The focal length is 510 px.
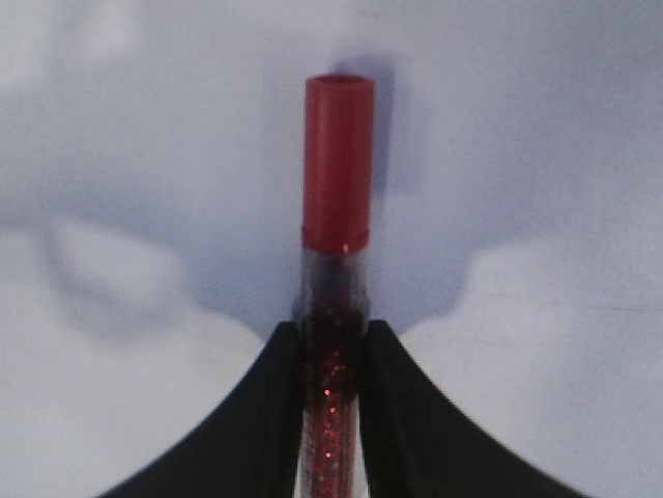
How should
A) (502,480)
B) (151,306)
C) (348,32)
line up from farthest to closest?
(151,306), (348,32), (502,480)

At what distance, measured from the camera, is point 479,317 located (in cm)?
12.0

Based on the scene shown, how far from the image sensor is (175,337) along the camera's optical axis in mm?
126

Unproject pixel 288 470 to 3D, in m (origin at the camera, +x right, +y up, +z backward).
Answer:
(-0.008, -0.043, -0.091)

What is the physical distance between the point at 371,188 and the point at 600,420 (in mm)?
91

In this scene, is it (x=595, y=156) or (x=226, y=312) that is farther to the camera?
(x=226, y=312)

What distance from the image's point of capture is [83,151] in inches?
4.14

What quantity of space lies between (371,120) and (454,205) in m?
0.028

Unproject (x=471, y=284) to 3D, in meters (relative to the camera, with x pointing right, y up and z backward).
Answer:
(0.032, -0.013, -0.116)

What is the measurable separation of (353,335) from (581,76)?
2.66 inches

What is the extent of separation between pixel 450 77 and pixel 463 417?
60 millimetres

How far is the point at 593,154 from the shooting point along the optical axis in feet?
0.334

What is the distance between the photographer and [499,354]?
0.410 feet

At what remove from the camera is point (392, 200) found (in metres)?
0.108

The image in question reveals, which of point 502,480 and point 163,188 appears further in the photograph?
point 163,188

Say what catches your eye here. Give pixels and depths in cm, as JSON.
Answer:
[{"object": "red cap", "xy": [338, 161], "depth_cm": 9.3}]

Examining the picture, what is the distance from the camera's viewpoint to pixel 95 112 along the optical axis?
10.1 cm

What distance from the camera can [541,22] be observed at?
91 mm
